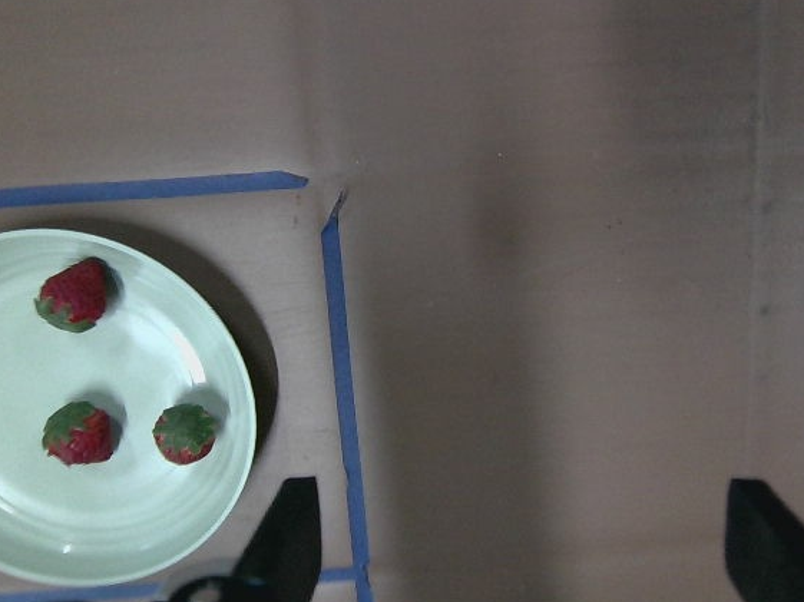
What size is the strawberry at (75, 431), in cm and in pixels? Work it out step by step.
Real span ≈ 3.3 cm
Opposite edges: (74, 402), (78, 463)
Span in pixels = √((78 - 74)² + (463 - 402)²) = 61 px
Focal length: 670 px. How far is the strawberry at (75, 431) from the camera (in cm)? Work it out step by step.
Depth = focal length × real span / span in pixels = 670 × 3.3 / 61 = 36.2 cm
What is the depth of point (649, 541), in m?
0.41
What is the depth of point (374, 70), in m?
0.34
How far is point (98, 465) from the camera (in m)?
0.38
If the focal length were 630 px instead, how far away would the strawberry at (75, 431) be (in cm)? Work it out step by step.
Depth = focal length × real span / span in pixels = 630 × 3.3 / 61 = 34.1 cm
